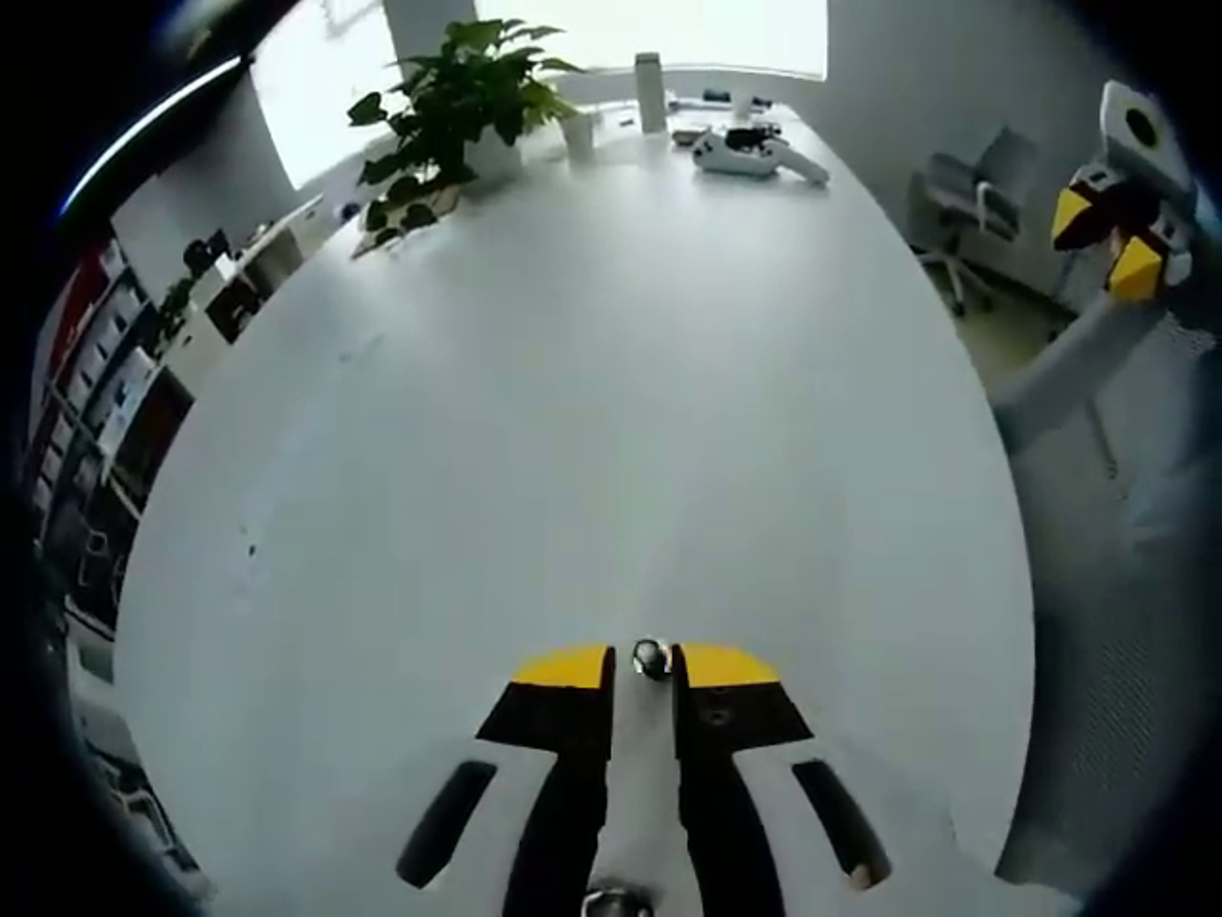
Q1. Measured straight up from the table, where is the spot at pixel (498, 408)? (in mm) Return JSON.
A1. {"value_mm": 0}

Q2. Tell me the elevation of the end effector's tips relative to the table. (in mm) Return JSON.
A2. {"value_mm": 68}

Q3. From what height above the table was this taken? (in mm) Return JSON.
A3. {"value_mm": 199}

